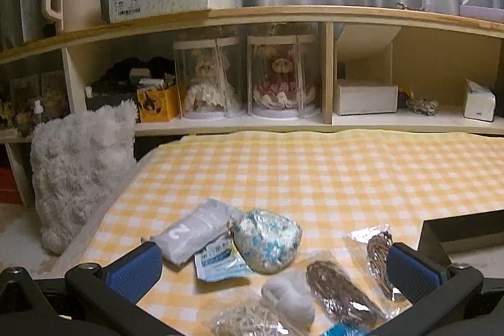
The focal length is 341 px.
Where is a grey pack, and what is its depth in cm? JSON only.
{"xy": [194, 233], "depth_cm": 46.3}
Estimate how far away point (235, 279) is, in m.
0.419
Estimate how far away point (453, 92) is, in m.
1.004
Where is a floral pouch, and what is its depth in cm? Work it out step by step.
Pixel: (267, 239)
Edge pixels: (232, 232), (296, 252)
Size in the image = sqrt((296 - 232)^2 + (252 - 232)^2) = 67 px
Real size ≈ 9.2 cm
Depth = focal length * real size / size in the image = 341 * 9.2 / 67 = 46.8 cm
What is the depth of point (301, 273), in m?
0.431
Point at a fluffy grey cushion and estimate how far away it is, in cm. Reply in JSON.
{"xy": [79, 171], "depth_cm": 73.4}
